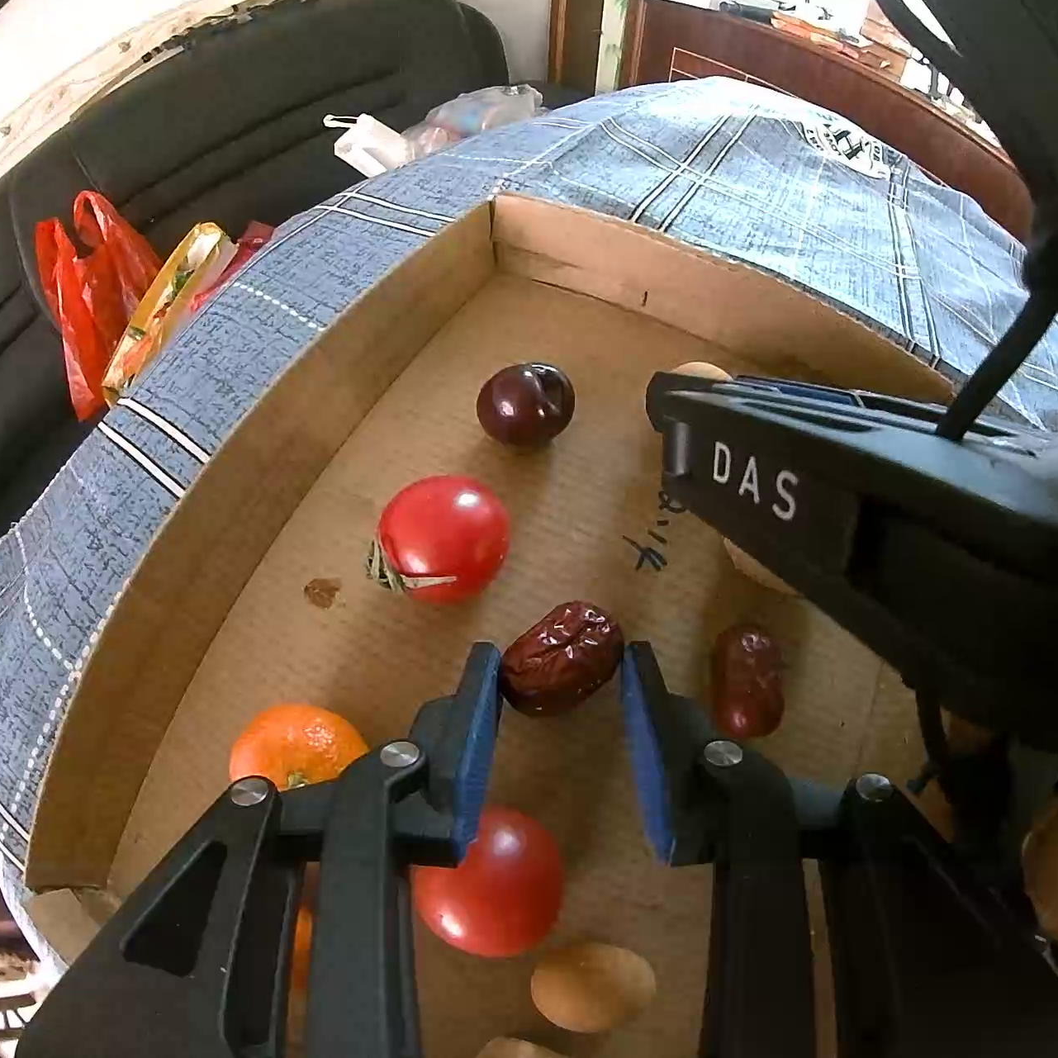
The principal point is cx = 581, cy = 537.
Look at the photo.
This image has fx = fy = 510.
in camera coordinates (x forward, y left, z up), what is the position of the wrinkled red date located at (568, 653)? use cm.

[11.5, -0.2, -2.9]

